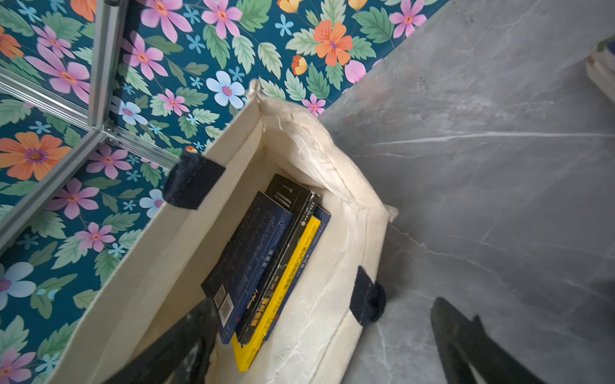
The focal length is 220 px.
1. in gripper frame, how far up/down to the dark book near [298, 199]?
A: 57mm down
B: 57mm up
A
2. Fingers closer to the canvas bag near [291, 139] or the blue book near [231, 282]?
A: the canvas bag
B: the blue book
A
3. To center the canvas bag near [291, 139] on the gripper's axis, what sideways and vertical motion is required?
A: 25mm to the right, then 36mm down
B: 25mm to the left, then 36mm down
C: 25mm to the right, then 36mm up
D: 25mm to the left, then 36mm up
D
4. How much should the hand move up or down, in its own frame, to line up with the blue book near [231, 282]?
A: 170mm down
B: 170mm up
A
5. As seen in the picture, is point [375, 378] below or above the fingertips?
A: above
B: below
B
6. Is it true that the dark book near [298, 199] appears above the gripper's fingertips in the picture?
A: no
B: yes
B
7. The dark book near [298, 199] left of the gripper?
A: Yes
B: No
A
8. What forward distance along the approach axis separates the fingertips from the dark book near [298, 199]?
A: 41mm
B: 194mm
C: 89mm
B
